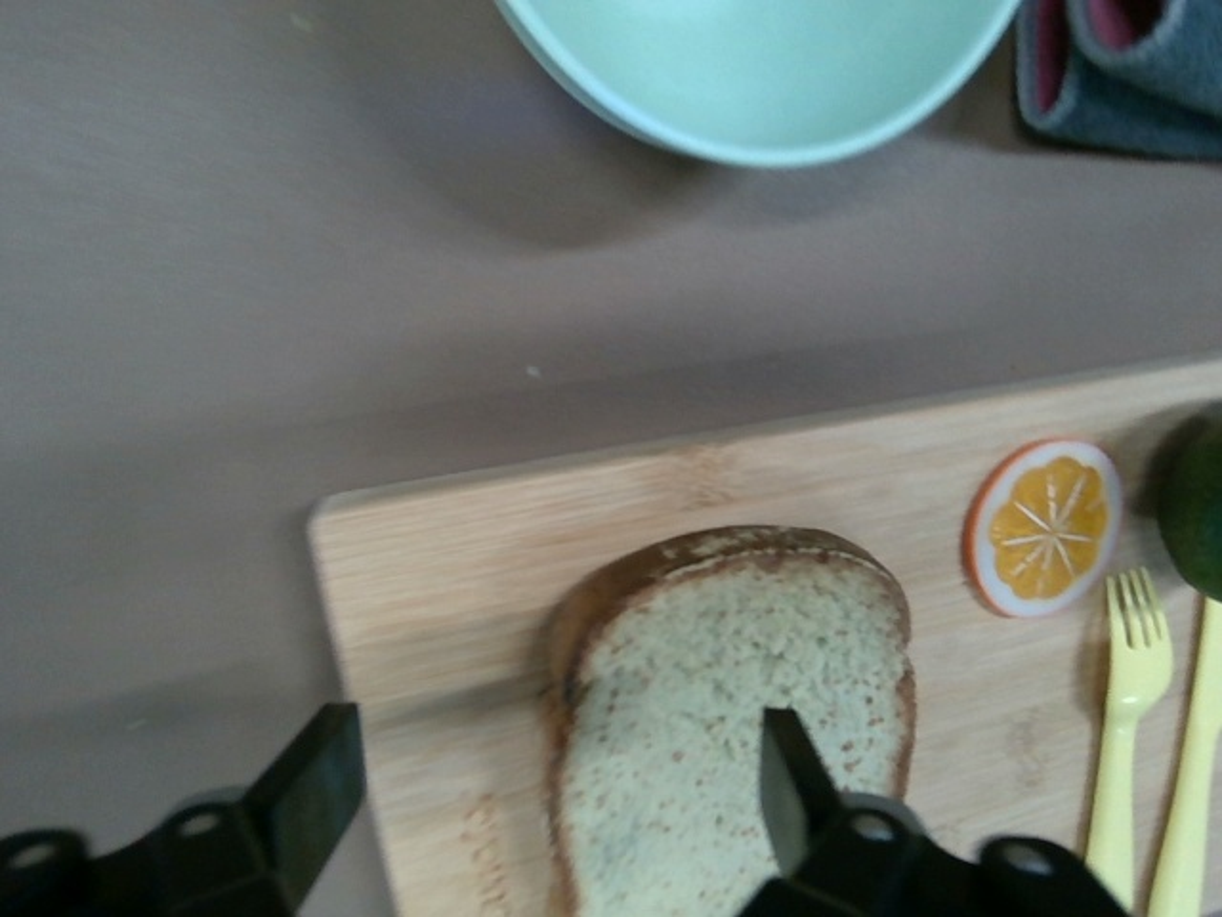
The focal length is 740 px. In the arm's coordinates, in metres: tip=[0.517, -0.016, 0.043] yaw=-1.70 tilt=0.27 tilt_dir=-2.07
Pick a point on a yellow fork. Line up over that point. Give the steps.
Yellow fork: at (1138, 677)
Where the gripper would land: (543, 668)
Offset right in the picture ~ 0.198 m
Offset up in the picture ~ -0.031 m
Picture right, in the arm's axes = (cos(yaw), sin(yaw)) = (cos(-1.70), sin(-1.70)) = (-0.129, -0.992)
Picture up, in the arm's axes = (-sin(yaw), cos(yaw)) = (0.992, -0.129)
Move = offset right * picture right + offset up * picture up = 0.198 * (-0.129, -0.992) + (-0.031) * (0.992, -0.129) = (-0.056, -0.192) m
Target = tip + move = (0.517, -0.016) + (-0.056, -0.192) = (0.461, -0.208) m
Length of the move = sqrt((-0.056)**2 + (-0.192)**2) = 0.200 m
Lined up before the move (within 0.02 m)? 0.200 >= 0.02, so no
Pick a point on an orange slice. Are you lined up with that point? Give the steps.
Orange slice: at (1045, 514)
Where the gripper would land: (543, 668)
Offset right in the picture ~ 0.156 m
Offset up in the picture ~ 0.028 m
Picture right, in the arm's axes = (cos(yaw), sin(yaw)) = (cos(-1.70), sin(-1.70)) = (-0.129, -0.992)
Picture up, in the arm's axes = (-sin(yaw), cos(yaw)) = (0.992, -0.129)
Move = offset right * picture right + offset up * picture up = 0.156 * (-0.129, -0.992) + 0.028 * (0.992, -0.129) = (0.008, -0.158) m
Target = tip + move = (0.517, -0.016) + (0.008, -0.158) = (0.525, -0.174) m
Length of the move = sqrt(0.008**2 + (-0.158)**2) = 0.158 m
Lined up (within 0.02 m)? 0.158 >= 0.02, so no
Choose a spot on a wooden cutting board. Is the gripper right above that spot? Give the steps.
Wooden cutting board: at (443, 574)
Where the gripper would land: (543, 668)
Offset right in the picture ~ -0.024 m
Offset up in the picture ~ 0.026 m
Picture right, in the arm's axes = (cos(yaw), sin(yaw)) = (cos(-1.70), sin(-1.70)) = (-0.129, -0.992)
Picture up, in the arm's axes = (-sin(yaw), cos(yaw)) = (0.992, -0.129)
Move = offset right * picture right + offset up * picture up = -0.024 * (-0.129, -0.992) + 0.026 * (0.992, -0.129) = (0.029, 0.020) m
Target = tip + move = (0.517, -0.016) + (0.029, 0.020) = (0.546, 0.004) m
Length of the move = sqrt(0.029**2 + 0.020**2) = 0.035 m
Lined up (within 0.02 m)? 0.035 >= 0.02, so no
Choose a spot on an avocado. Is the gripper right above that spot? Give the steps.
Avocado: at (1190, 491)
Where the gripper would land: (543, 668)
Offset right in the picture ~ 0.187 m
Offset up in the picture ~ 0.037 m
Picture right, in the arm's axes = (cos(yaw), sin(yaw)) = (cos(-1.70), sin(-1.70)) = (-0.129, -0.992)
Picture up, in the arm's axes = (-sin(yaw), cos(yaw)) = (0.992, -0.129)
Move = offset right * picture right + offset up * picture up = 0.187 * (-0.129, -0.992) + 0.037 * (0.992, -0.129) = (0.013, -0.190) m
Target = tip + move = (0.517, -0.016) + (0.013, -0.190) = (0.530, -0.206) m
Length of the move = sqrt(0.013**2 + (-0.190)**2) = 0.190 m
Lined up (within 0.02 m)? 0.190 >= 0.02, so no
